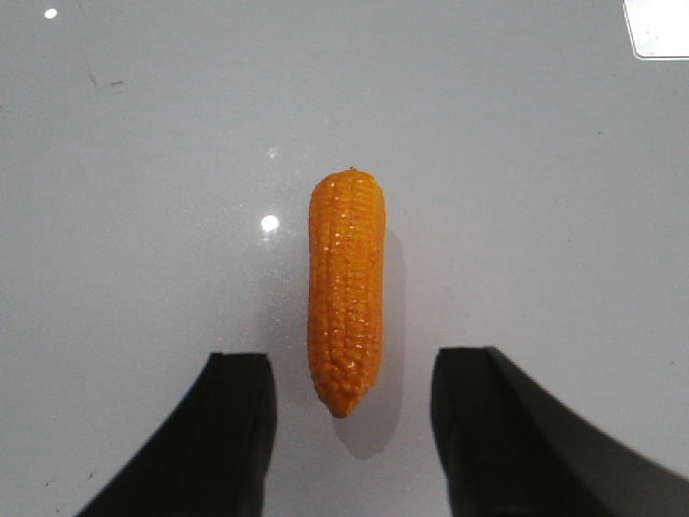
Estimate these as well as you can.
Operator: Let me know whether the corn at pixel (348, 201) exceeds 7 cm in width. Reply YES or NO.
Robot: NO
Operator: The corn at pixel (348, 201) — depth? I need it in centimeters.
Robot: ~28.9 cm
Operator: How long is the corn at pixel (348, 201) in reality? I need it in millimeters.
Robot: ~133 mm
